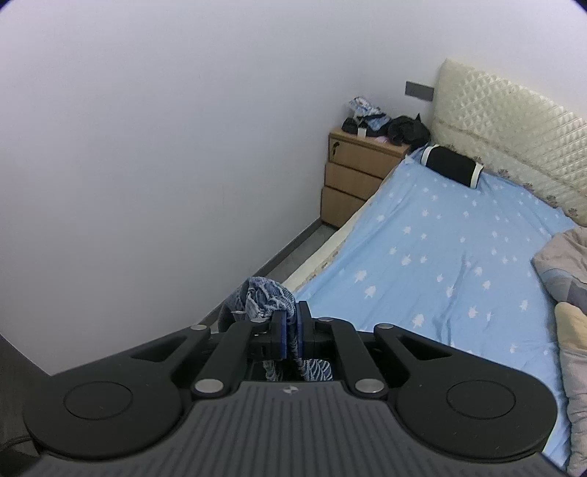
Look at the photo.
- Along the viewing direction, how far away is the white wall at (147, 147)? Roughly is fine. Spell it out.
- sixty-three centimetres
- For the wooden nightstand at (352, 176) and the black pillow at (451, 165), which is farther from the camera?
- the wooden nightstand
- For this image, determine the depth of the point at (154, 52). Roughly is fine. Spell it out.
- fifty centimetres
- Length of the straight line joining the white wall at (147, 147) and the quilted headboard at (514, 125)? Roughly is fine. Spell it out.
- one hundred fifty centimetres
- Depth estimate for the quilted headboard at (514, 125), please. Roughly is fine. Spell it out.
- eighty-nine centimetres
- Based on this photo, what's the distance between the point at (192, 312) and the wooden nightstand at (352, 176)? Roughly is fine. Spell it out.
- one hundred two centimetres
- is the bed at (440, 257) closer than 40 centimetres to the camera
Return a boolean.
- false
